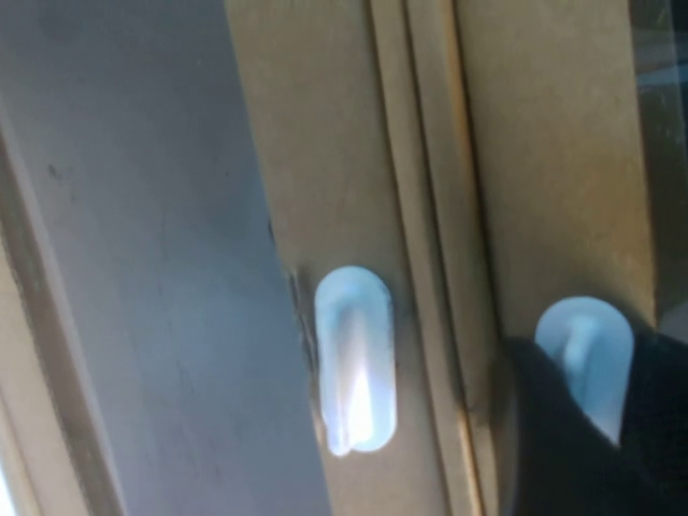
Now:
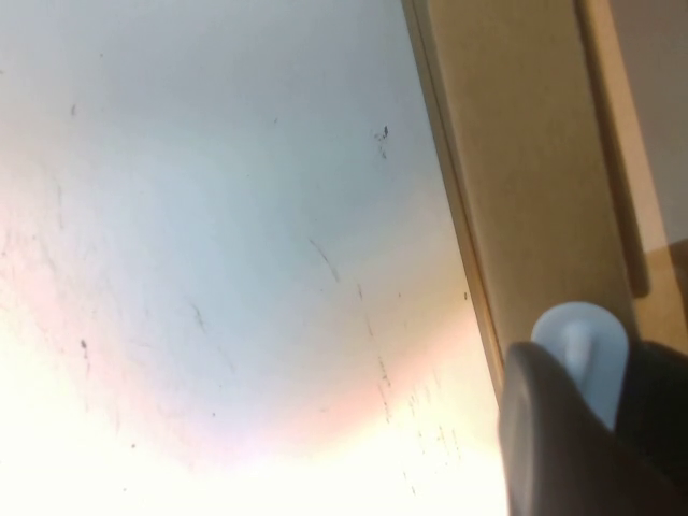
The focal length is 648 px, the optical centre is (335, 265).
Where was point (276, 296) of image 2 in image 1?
out of view
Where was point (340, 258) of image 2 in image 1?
out of view
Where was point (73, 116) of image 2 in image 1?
out of view
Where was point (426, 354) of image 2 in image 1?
out of view
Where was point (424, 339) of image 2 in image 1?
out of view
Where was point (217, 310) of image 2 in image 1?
out of view
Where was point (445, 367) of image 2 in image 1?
out of view
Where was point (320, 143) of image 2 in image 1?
out of view
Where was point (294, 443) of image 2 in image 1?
out of view
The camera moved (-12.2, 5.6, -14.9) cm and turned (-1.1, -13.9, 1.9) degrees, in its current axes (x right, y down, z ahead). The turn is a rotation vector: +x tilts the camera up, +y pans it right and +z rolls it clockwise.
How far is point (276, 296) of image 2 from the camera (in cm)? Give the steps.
In image 1: out of view, so can't triangulate
Estimated depth ≈ 24.7 cm
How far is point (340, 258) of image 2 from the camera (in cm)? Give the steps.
In image 1: out of view, so can't triangulate
Estimated depth ≈ 27.8 cm
